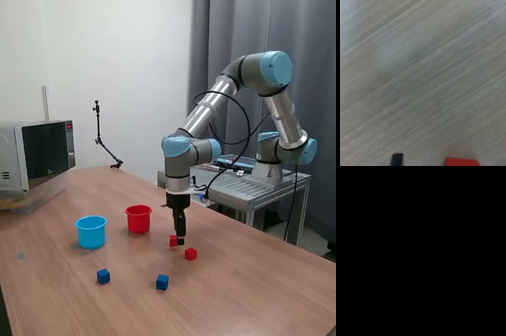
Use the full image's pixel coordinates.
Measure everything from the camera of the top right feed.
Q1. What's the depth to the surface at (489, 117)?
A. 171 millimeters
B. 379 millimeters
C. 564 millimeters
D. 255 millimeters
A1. A

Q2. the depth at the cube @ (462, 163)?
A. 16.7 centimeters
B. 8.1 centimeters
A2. A

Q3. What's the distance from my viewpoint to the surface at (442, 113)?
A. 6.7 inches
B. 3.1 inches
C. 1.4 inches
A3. A

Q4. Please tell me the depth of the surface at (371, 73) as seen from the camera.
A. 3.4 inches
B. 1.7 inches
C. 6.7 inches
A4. C

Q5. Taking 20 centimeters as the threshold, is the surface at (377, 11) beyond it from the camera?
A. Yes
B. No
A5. B

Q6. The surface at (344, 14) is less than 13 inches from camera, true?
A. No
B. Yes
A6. B

